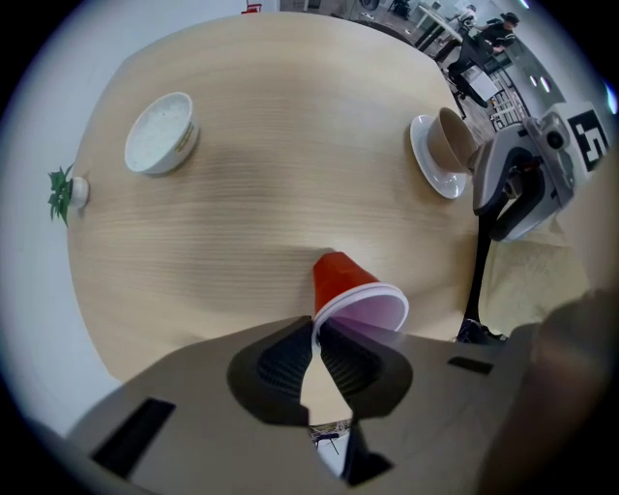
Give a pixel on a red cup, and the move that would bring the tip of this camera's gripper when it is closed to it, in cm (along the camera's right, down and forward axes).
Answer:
(341, 281), offset (1.6, -2.4, 0.5)

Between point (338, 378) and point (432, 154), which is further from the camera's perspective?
point (432, 154)

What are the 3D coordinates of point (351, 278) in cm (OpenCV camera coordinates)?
(3.1, 2.7, 11.4)

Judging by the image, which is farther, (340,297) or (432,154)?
(432,154)

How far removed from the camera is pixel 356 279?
11.1 centimetres

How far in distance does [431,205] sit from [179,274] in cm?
37.3

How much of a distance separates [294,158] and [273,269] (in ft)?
0.430

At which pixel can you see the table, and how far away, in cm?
(289, 173), 15.5 cm

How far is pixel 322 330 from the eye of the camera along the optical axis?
3.80 inches

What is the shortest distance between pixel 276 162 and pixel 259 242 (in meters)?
0.093

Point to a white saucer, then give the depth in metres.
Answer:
(428, 167), 0.175 metres

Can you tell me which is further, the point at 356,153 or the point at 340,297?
the point at 356,153

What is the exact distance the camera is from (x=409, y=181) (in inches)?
7.06

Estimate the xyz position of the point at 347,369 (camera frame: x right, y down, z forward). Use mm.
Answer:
(21, 75, 71)

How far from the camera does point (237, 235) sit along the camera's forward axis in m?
0.152

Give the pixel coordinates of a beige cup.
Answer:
[452, 140]

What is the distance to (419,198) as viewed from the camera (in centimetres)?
18.5

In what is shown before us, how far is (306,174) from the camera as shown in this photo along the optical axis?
0.157 metres

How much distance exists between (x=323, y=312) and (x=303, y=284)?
0.073m

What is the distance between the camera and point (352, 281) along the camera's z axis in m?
0.111

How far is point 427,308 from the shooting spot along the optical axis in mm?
208
